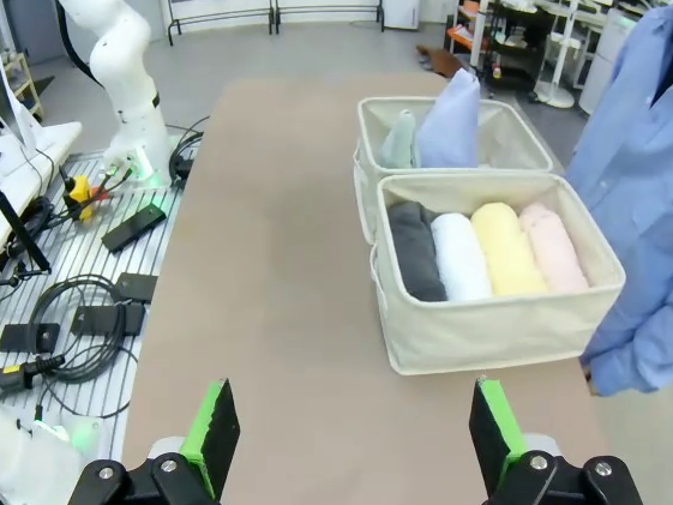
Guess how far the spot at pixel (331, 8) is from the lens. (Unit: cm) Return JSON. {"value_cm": 381.9}
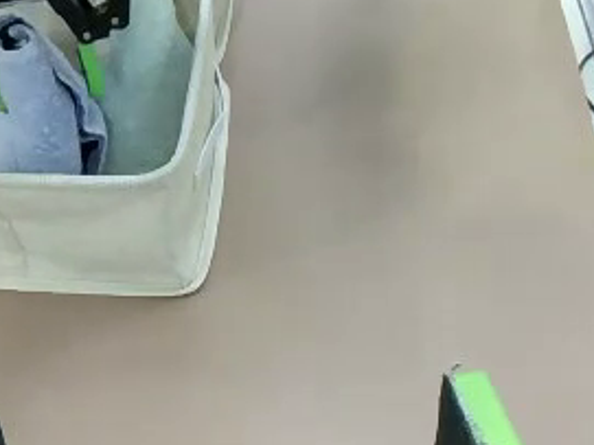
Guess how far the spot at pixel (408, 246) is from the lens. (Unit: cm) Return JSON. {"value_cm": 59.8}
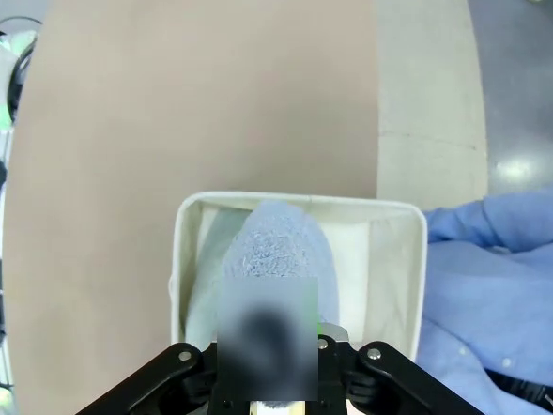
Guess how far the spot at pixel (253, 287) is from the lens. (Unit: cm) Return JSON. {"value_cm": 9.4}
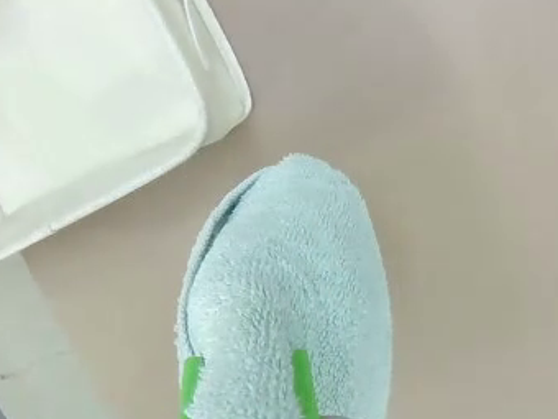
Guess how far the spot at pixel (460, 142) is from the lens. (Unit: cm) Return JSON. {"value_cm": 47.4}
